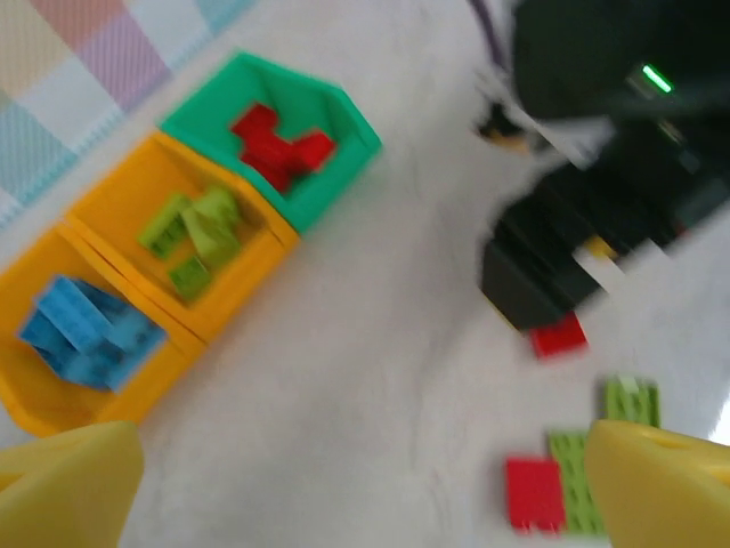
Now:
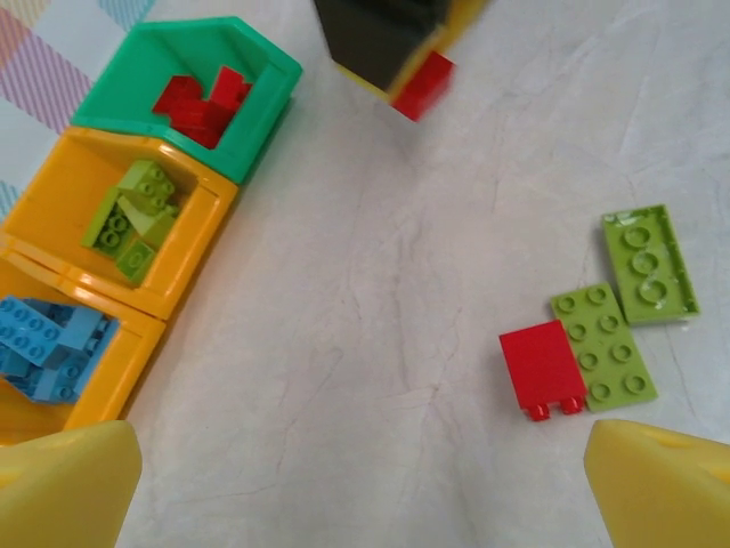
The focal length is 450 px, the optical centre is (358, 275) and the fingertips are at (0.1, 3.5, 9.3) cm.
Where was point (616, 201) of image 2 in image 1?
[620, 364]
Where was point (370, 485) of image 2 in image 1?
[363, 545]
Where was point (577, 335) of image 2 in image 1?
[566, 470]
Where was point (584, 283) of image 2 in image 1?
[579, 427]
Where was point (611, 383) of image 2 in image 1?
[583, 519]
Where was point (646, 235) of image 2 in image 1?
[638, 408]
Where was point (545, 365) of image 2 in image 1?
[538, 494]
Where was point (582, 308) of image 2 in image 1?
[574, 449]
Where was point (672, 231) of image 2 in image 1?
[658, 409]
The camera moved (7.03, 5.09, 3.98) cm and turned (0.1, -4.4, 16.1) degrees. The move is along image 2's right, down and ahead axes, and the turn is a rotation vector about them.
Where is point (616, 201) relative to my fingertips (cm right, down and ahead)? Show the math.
Same point in image 1: (620, 364)
Lens distortion: small
Without the rotation = (620, 364) rotated by (-0.1, 4.4, -16.1) degrees = (684, 284)
Shift in y = 284 - 201 = 83 px
Pixels from centre = 284 - 275 = 9 px
Depth = (focal length * move down - pixels from centre * move ahead) / shift = (450 * 5.09 - 9 * 3.98) / 83 = (2290.5 - 35.82) / 83 = 2254.68 / 83 = 27.2 cm
Right of the camera ~ 15.8 cm
Down from the camera ~ -4.5 cm
Offset = (right, down, depth) - fingertips = (15.8, -4.5, 27.2) - (0.1, 3.5, 9.3) = (15.7, -8.0, 17.9) cm
Would the fingertips close on that exact spot? no
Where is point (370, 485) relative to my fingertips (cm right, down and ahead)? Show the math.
Same point in image 1: (363, 545)
Lens distortion: small
Without the rotation = (363, 545) rotated by (-0.1, 4.4, -16.1) degrees = (473, 532)
Shift in x = 473 - 370 = 103 px
Pixels from centre = 473 - 358 = 115 px
Depth = (focal length * move right - pixels from centre * move ahead) / shift = (450 * 7.03 - 115 * 3.98) / 103 = (3163.5 - 457.7) / 103 = 2705.8 / 103 = 26.3 cm
Right of the camera = (x - centre x) * depth / focal length = (370 - 358) * 26.3 / 450 = 0.7 cm
Down from the camera = (y - centre y) * depth / focal length = (485 - 275) * 26.3 / 450 = 12.3 cm
Offset = (right, down, depth) - fingertips = (0.7, 12.3, 26.3) - (0.1, 3.5, 9.3) = (0.6, 8.8, 17.0) cm
Would the fingertips close on that exact spot? no
